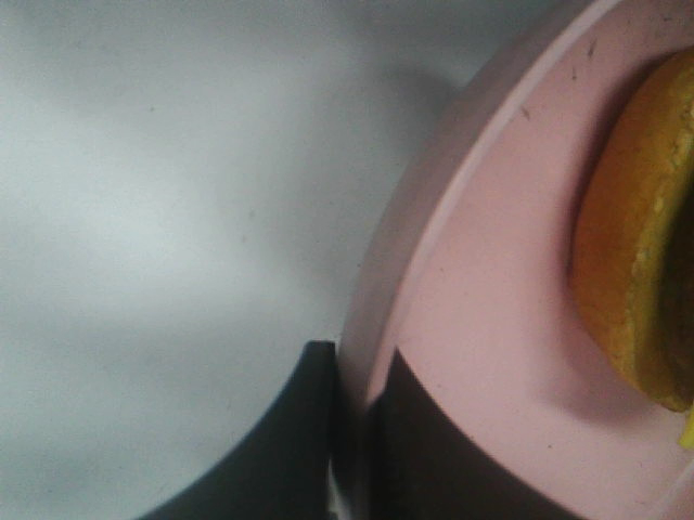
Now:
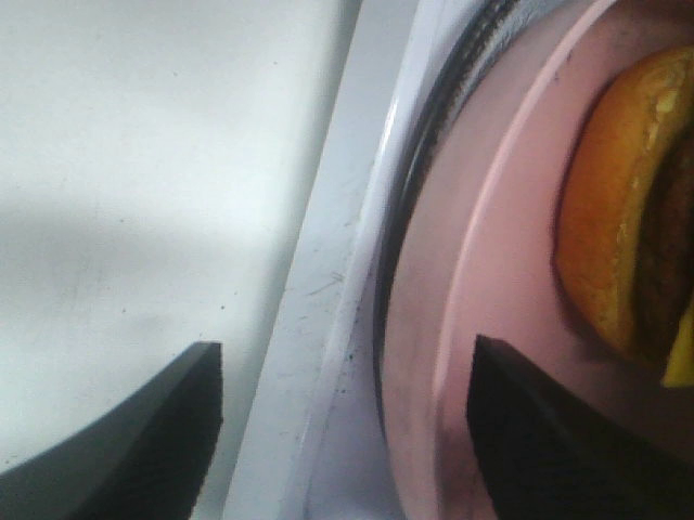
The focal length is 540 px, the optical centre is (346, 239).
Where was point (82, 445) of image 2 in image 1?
on the gripper
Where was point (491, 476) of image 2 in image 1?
on the gripper
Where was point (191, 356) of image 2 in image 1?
on the gripper
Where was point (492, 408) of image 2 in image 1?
on the gripper
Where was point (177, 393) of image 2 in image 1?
on the gripper
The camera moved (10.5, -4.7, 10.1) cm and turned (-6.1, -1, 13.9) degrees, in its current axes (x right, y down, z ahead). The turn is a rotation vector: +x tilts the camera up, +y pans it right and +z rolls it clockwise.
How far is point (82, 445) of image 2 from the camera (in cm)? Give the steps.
In image 1: it moves with the camera, so can't triangulate
Estimated depth ≈ 7.6 cm
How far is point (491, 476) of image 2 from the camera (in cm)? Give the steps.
In image 1: it moves with the camera, so can't triangulate
Estimated depth ≈ 10.8 cm
